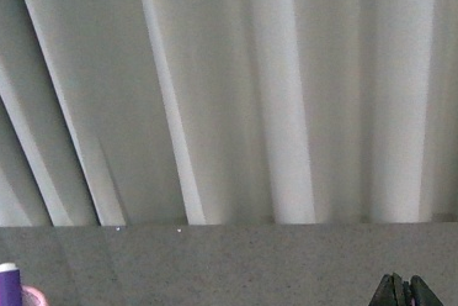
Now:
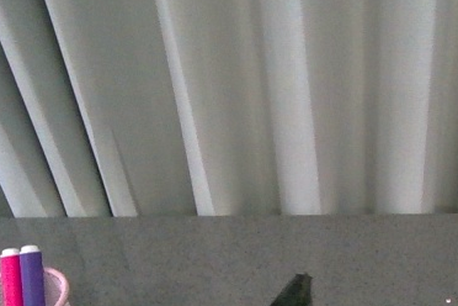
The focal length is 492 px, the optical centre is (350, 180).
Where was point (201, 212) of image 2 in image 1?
[191, 221]
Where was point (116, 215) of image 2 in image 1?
[103, 224]
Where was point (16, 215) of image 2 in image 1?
[0, 224]
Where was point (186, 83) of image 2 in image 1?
[175, 89]
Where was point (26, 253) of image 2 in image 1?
[3, 272]
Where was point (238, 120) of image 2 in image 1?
[229, 126]
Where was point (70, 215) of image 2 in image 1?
[56, 224]
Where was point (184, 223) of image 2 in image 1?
[173, 233]
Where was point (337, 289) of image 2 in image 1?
[332, 303]
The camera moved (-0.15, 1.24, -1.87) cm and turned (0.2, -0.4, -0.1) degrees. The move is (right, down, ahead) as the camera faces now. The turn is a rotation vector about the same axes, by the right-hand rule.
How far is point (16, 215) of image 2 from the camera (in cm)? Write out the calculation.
Match in image 1: (0, 224)
Lens distortion: small
Without the rotation = (0, 224) rotated by (-0.2, 0.4, 0.1) degrees = (5, 225)
Parallax in x = 5 − 16 = -11 px
Pixels from centre = 5 − 350 = -345 px
Depth = (focal length × move right − pixels from centre × move ahead) / parallax = (492 × (-0.15) − (-345) × (-1.87)) / (-11) = (-73.8 − 645.15) / (-11) = -718.95 / (-11) = 65.4 cm
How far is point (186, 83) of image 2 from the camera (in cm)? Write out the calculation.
Match in image 1: (175, 89)
Lens distortion: small
Without the rotation = (175, 89) rotated by (-0.2, 0.4, 0.1) degrees = (179, 91)
Parallax in y = 91 − 83 = 8 px, too small to triangulate
Depth ≈ 55.8 cm
